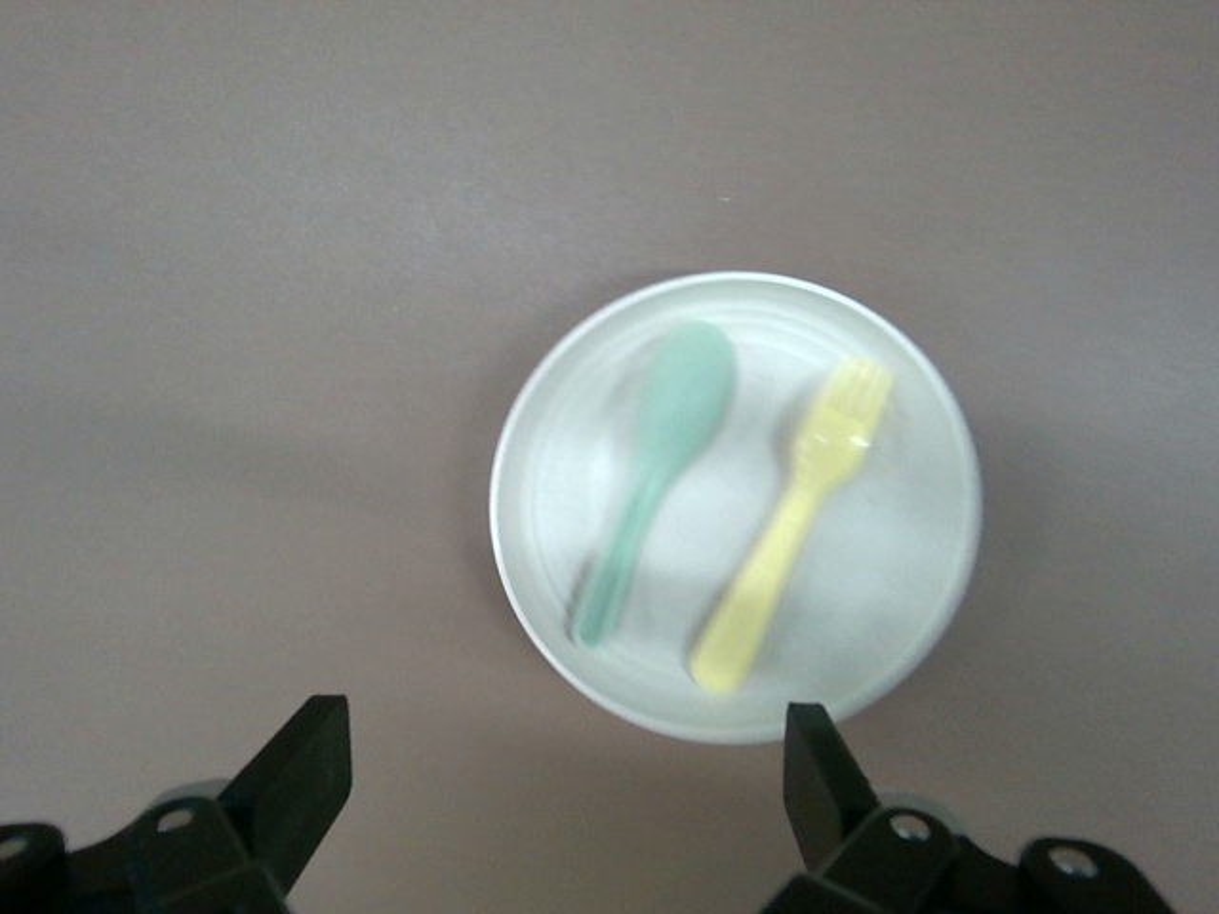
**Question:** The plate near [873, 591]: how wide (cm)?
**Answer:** approx. 20.9 cm

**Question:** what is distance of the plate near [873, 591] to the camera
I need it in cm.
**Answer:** approx. 33.0 cm

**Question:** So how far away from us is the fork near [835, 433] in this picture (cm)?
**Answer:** approx. 31.7 cm

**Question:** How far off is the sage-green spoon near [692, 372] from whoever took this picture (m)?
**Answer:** approx. 0.315 m

